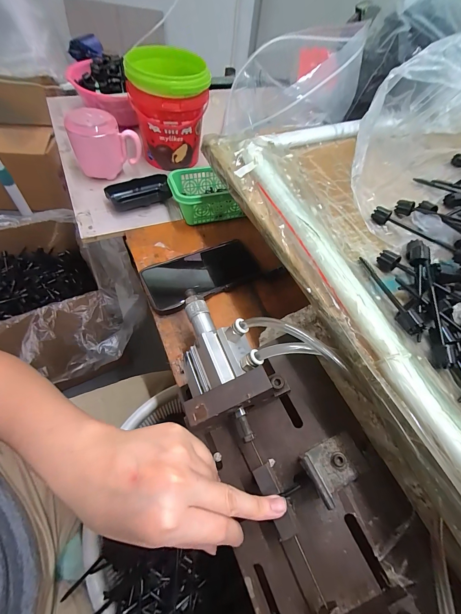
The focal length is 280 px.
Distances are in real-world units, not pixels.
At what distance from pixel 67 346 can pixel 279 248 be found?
658mm

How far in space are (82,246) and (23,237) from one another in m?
0.210

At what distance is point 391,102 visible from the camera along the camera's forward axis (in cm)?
36.3

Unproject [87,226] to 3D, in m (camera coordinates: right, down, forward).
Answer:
(-0.226, -0.128, 0.441)

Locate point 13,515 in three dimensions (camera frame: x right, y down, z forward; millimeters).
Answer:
(-239, 230, 306)

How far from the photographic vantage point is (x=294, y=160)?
1.146ft

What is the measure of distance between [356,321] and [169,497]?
0.573ft

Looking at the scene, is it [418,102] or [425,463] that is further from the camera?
[418,102]

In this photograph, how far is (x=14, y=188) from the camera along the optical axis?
0.957 m

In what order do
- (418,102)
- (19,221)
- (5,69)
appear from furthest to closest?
(5,69) > (19,221) > (418,102)

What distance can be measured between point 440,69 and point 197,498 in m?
0.430

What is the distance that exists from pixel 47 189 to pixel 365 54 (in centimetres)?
147.8

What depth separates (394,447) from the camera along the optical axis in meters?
0.255

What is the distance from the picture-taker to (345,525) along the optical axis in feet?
0.740

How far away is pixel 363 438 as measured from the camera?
250 mm

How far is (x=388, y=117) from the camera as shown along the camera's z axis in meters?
0.397

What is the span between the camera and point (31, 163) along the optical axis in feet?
4.223

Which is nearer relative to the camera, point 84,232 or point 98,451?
point 98,451

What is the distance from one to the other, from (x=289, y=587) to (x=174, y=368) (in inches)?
8.56

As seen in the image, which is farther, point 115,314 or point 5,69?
point 5,69

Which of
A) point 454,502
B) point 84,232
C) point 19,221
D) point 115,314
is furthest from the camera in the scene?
point 19,221

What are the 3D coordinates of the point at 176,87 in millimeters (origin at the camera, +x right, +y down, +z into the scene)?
(-83, -337, 426)

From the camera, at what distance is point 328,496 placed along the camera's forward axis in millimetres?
197
